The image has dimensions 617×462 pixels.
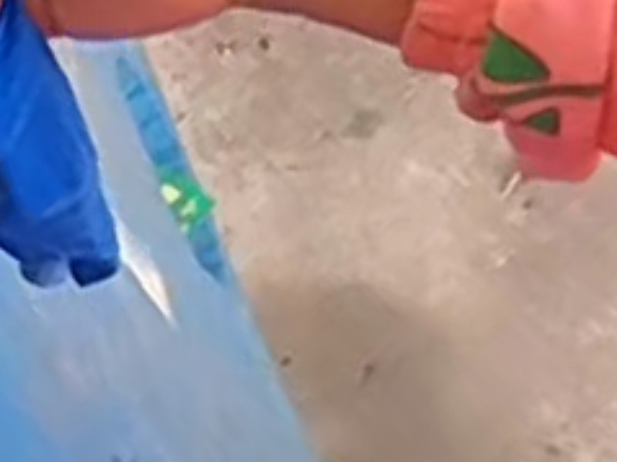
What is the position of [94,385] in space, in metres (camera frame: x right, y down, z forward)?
(-0.124, 0.090, 0.883)

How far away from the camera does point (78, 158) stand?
1.466 ft

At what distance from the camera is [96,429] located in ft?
2.80

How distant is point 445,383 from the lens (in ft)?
4.61

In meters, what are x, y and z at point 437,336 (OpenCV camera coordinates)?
(0.115, 0.096, 1.418)

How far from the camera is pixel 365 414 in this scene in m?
1.40

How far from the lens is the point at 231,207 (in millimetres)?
1442

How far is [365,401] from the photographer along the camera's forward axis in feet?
4.61

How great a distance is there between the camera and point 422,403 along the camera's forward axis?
4.598 ft

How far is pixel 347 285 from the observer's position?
1436 mm

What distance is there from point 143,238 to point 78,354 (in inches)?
11.48

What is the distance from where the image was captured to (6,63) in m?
0.41

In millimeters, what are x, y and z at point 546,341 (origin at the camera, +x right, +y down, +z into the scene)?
(211, 100, 1423)
